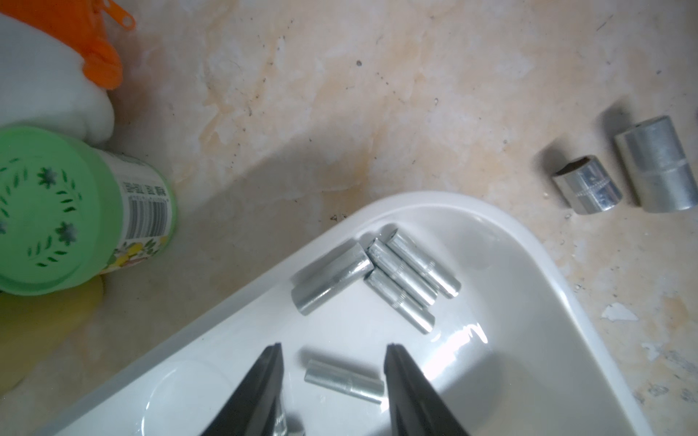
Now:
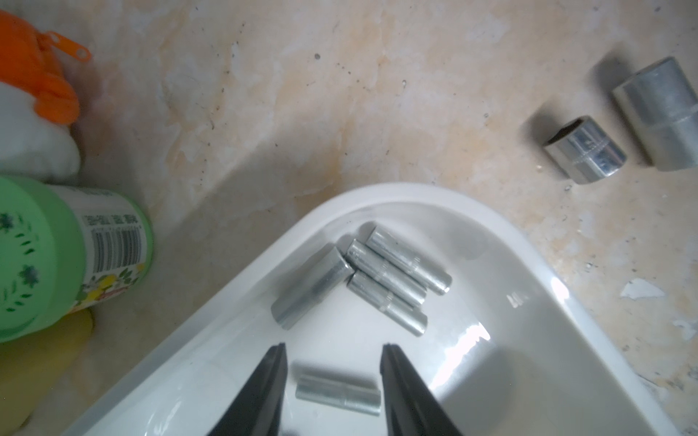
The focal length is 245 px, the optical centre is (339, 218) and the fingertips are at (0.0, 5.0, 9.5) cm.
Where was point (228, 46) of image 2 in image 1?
[274, 39]
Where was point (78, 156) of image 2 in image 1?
[113, 122]
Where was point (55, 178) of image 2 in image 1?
[90, 140]
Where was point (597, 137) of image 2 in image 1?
[600, 175]
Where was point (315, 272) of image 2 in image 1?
[338, 264]
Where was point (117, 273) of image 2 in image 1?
[144, 242]
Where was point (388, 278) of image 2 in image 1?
[404, 278]
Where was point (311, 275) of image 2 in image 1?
[333, 267]
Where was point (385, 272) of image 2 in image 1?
[401, 272]
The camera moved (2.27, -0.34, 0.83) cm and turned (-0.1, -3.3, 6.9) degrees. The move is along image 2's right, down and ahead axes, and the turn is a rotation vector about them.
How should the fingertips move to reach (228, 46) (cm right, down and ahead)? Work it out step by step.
In image 1: (274, 39)
Lens distortion: small
Corrected for the turn = (274, 39) rotated by (0.1, 3.3, -6.9) degrees = (268, 49)
Disparity in x = 268 - 228 = 40 px
Pixels from centre = 268 - 339 = -71 px
Depth = (focal length × move right - pixels from centre × move ahead) / disparity = (245 × 2.27 - (-71) × 0.83) / 40 = (556.15 - (-58.93)) / 40 = 615.08 / 40 = 15.4 cm
Right of the camera ≈ -7.0 cm
Down from the camera ≈ -10.2 cm
Offset = (right, down, depth) - fingertips = (-7.0, -10.2, 15.4) - (0.0, 5.0, 9.5) = (-7.0, -15.2, 5.9) cm
Between the fingers? no
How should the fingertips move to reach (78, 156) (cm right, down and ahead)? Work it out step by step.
In image 1: (113, 122)
Lens distortion: small
Corrected for the turn = (113, 122) rotated by (0.1, 3.3, -6.9) degrees = (128, 152)
Disparity in x = 128 - 78 = 50 px
Pixels from centre = 128 - 339 = -211 px
Depth = (focal length × move right - pixels from centre × move ahead) / disparity = (245 × 2.27 - (-211) × 0.83) / 50 = (556.15 - (-175.13)) / 50 = 731.28 / 50 = 14.6 cm
Right of the camera ≈ -15.6 cm
Down from the camera ≈ -3.5 cm
Offset = (right, down, depth) - fingertips = (-15.6, -3.5, 14.6) - (0.0, 5.0, 9.5) = (-15.6, -8.5, 5.1) cm
Between the fingers? no
